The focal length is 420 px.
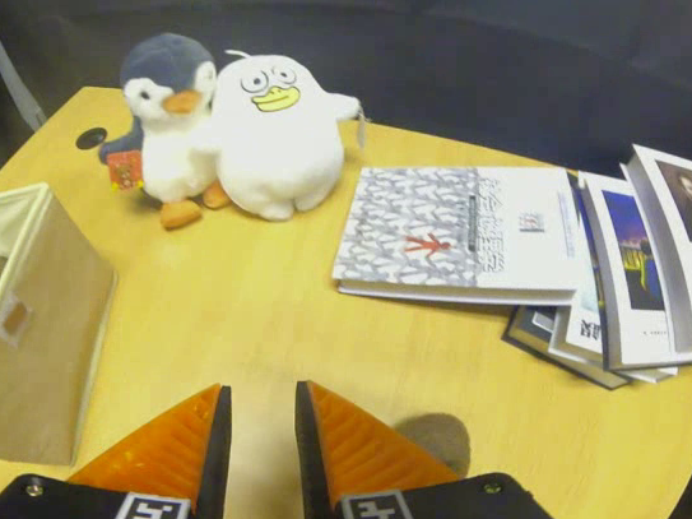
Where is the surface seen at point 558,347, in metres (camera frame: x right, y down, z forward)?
(0.213, 0.101, 0.367)

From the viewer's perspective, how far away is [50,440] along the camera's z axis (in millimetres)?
268

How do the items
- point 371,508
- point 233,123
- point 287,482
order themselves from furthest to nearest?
point 233,123 → point 287,482 → point 371,508

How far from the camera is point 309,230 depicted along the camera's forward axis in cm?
48.2

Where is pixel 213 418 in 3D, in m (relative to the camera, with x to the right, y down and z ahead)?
(-0.039, 0.059, 0.119)

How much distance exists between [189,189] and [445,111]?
1.391 feet

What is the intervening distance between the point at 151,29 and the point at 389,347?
69.5 cm

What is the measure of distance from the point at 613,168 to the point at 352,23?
518 mm

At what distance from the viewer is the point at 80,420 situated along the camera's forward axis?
326 millimetres

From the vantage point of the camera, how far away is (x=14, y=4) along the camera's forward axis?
510 millimetres

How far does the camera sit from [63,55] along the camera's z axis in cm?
63.3

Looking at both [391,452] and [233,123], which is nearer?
[391,452]

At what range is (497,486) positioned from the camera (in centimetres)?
7.9

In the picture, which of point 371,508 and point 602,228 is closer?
point 371,508

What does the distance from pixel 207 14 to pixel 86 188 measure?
1.238 feet

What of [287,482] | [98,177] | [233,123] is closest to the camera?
[287,482]

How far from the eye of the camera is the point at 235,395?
37.4cm

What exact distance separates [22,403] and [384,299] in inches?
14.21

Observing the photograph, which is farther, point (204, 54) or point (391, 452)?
point (204, 54)

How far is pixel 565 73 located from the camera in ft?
1.678

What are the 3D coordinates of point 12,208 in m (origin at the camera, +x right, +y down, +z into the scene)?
(-0.291, -0.047, 0.280)

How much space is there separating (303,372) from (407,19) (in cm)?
54.4

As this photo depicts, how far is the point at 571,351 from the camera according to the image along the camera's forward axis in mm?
357
